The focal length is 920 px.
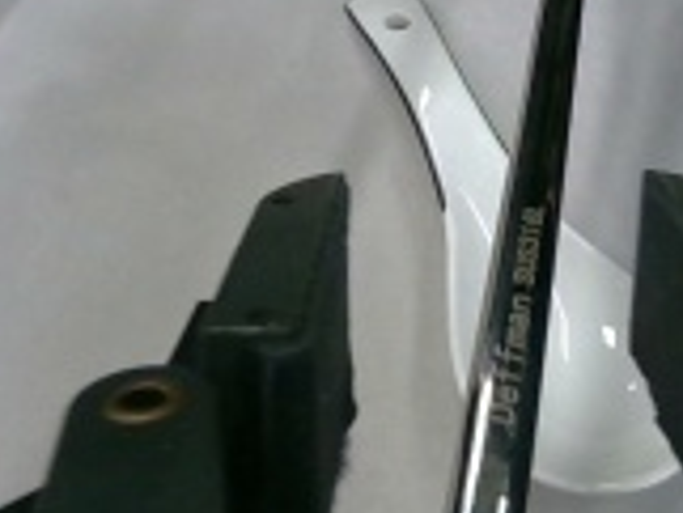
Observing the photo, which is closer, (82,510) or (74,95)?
(82,510)

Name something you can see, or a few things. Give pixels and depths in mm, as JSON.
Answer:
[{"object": "white ceramic spoon", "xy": [422, 91], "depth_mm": 212}]

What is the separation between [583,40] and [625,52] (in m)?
0.011

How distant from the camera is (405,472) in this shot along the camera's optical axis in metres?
0.174

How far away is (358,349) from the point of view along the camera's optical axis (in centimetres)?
18.5

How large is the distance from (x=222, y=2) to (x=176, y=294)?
80mm

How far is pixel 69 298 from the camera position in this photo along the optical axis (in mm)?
196

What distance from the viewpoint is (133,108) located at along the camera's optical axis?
8.55 inches

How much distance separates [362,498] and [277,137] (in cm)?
8.2

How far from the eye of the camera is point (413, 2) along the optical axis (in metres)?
0.224

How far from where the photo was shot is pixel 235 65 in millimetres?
221

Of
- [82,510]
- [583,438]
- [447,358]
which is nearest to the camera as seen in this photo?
[82,510]

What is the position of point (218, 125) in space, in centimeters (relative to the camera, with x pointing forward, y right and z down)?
(21.3, -2.8, -3.0)

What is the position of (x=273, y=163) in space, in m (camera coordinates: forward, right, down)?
(0.207, -0.015, -0.021)

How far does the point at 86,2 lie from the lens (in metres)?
0.234

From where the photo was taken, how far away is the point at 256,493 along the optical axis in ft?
0.245

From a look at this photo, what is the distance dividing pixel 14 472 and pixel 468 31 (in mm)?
137

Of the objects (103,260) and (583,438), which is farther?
(103,260)
